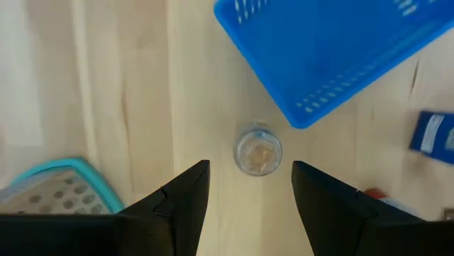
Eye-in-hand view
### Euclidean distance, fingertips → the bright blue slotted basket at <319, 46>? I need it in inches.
6.5 in

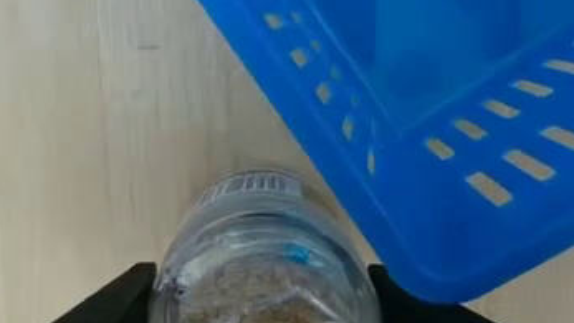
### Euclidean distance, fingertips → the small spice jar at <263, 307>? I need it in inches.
1.2 in

